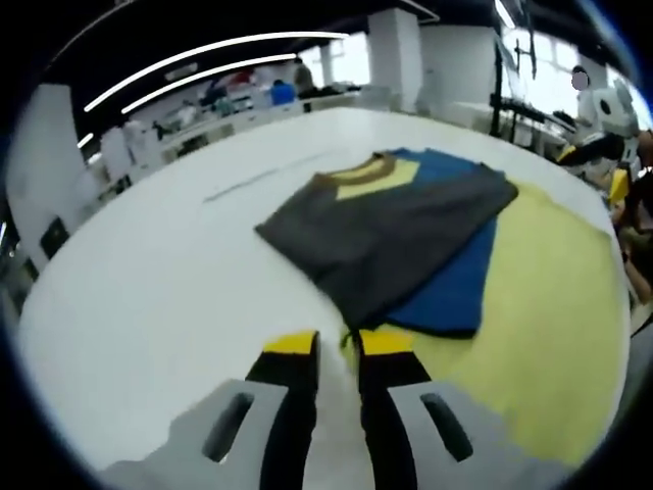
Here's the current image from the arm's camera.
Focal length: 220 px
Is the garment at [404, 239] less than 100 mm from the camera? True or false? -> false
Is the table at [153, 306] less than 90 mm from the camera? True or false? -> false
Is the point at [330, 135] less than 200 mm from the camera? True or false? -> false
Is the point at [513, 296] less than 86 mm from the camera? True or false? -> false
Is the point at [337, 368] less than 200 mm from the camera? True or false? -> true
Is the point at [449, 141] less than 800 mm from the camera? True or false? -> true
